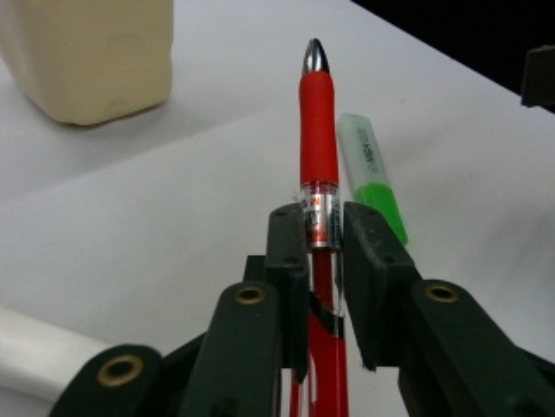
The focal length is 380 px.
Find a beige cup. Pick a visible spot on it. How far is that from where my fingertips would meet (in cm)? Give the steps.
Where the fingertips would meet: at (323, 233), depth ≈ 11.4 cm
Beige cup: at (85, 47), depth ≈ 19.4 cm
Forward = object depth - fingertip depth = 19.4 - 11.4 = 8.0 cm
Right of the fingertips ≈ -11.6 cm
Down from the fingertips ≈ -9.1 cm
Distance = √(forward² + right² + down²) = √(8.0² + (-11.6)² + (-9.1)²) = 16.8 cm
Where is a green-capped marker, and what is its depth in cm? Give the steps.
Location: (366, 176)
Opposite edges: (353, 186), (386, 175)
Apparent size = √((386 - 353)² + (186 - 175)²) = 35 px
True size ≈ 2.4 cm
Distance = focal length · true size / apparent size = 380 · 2.4 / 35 = 26.1 cm
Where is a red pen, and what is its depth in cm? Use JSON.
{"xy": [325, 381], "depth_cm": 8.4}
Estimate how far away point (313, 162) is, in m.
0.095
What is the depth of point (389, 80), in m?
0.378
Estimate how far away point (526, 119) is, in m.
0.386
